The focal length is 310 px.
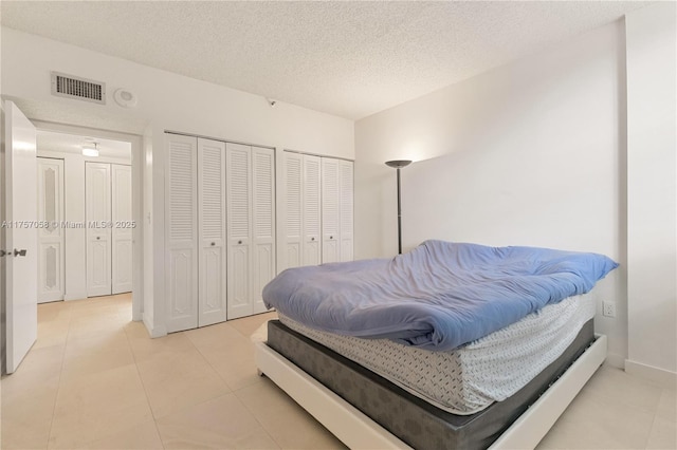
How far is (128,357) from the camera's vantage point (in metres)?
2.50

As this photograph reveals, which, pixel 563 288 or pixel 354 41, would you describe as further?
pixel 354 41

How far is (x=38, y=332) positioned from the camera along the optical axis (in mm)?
3066

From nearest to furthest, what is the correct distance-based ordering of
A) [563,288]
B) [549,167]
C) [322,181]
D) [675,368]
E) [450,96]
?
[563,288], [675,368], [549,167], [450,96], [322,181]

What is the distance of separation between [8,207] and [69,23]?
1427 mm

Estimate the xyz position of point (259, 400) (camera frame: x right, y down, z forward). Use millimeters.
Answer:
(-481, 1075, 1880)

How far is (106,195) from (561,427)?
5846mm

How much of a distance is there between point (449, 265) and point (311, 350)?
4.93 ft

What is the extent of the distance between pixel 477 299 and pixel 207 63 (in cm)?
302

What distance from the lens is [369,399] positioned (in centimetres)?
138

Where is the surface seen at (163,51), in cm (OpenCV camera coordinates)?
(-151, -151, 266)

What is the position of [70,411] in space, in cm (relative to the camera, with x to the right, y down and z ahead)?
(-156, 109, 179)

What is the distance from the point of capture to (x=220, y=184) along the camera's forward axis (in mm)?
3352

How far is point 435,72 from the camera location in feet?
10.0

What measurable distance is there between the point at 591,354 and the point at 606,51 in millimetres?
2232

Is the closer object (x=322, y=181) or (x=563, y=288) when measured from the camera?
(x=563, y=288)

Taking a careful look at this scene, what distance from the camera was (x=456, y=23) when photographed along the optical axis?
7.54ft

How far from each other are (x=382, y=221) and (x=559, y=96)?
7.42ft

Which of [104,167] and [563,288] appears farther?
[104,167]

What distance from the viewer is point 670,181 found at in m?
2.05

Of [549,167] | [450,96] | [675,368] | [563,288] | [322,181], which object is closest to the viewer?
[563,288]

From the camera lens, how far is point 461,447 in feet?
3.54

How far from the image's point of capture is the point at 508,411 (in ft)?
4.33
